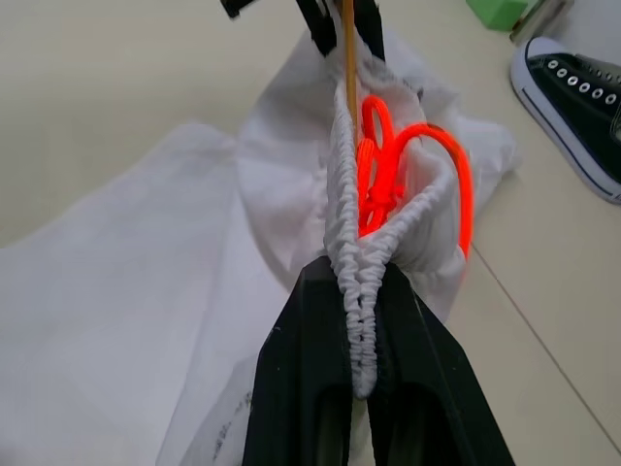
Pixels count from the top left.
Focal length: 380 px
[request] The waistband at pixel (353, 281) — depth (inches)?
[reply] I'd say 2.7 in.
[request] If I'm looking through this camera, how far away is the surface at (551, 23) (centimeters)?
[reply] Roughly 57.3 cm.
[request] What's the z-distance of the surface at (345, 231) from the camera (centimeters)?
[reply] I'd estimate 7.4 cm.
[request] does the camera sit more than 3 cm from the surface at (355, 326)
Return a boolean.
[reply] true
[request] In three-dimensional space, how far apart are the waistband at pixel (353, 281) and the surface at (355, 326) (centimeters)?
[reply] It comes to 0.8 cm.
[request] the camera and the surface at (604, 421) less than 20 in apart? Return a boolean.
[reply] true
